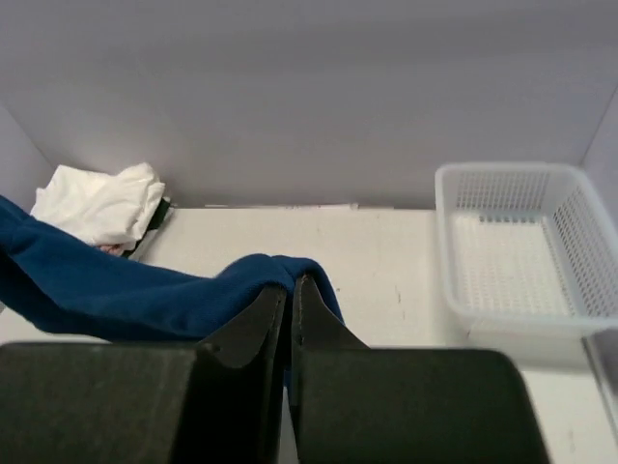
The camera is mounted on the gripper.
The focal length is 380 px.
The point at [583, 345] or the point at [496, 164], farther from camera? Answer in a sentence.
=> Of the point at [583, 345] and the point at [496, 164], the more remote from the camera is the point at [496, 164].
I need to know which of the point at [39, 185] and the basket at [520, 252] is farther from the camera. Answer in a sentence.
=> Comparing how far the point at [39, 185] and the basket at [520, 252] are from the camera, the farther is the point at [39, 185].
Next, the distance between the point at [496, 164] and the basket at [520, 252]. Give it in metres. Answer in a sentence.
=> A straight line from the point at [496, 164] to the basket at [520, 252] would be 0.171 m long.
